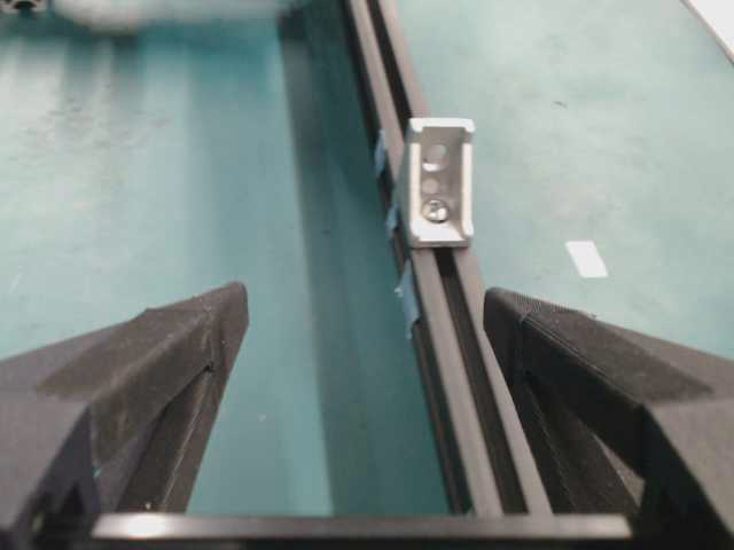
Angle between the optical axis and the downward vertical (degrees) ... 42 deg
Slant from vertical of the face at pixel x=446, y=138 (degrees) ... 11 deg
